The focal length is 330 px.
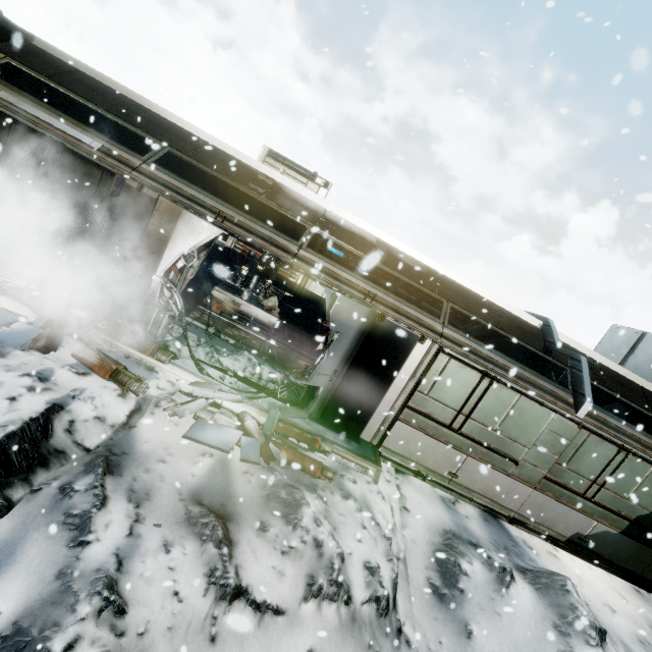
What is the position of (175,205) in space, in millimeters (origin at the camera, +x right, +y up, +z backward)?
(-2742, 2203, -5949)

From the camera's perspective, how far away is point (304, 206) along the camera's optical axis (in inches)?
340

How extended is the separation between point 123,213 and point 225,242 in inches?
373

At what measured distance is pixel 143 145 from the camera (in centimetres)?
1220

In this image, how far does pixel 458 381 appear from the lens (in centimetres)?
691

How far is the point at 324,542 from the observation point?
4.12 m

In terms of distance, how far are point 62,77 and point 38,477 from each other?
366 inches

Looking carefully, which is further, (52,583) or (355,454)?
(355,454)

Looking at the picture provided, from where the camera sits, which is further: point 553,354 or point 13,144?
point 553,354

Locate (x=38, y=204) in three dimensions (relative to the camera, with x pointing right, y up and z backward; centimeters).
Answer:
(-552, 234, -626)

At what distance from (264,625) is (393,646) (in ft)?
6.14

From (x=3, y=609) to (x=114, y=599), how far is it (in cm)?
82

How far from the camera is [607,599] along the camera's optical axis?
6.88 meters

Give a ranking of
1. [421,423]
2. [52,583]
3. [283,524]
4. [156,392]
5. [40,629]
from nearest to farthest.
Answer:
[40,629]
[52,583]
[283,524]
[156,392]
[421,423]

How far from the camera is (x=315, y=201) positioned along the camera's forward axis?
9141 mm

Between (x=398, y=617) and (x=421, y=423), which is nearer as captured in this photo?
(x=398, y=617)

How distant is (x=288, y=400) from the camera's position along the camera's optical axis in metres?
7.29

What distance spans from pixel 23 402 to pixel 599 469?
10.6 m

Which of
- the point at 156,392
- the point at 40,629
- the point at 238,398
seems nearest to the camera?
the point at 40,629

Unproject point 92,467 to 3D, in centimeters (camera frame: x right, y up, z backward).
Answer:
(-274, -165, -382)

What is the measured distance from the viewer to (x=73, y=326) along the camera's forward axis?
6.01 meters

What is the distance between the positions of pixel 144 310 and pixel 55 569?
4.81 m

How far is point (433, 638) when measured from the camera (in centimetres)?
456
